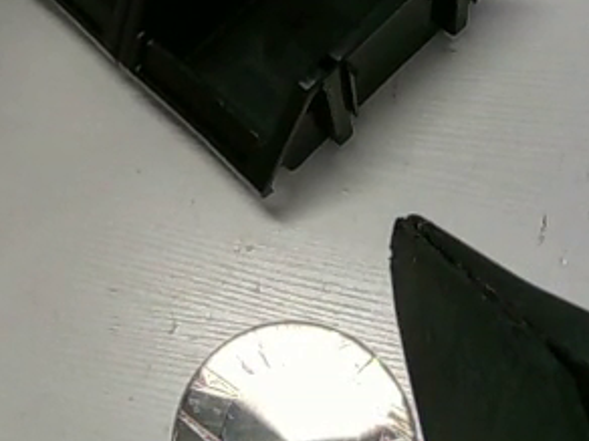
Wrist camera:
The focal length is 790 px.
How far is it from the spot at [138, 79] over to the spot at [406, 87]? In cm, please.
14.6 centimetres
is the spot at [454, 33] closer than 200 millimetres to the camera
No
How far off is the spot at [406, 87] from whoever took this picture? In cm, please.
43.2 centimetres
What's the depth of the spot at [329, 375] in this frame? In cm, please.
23.0 centimetres
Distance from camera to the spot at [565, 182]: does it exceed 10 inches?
Yes
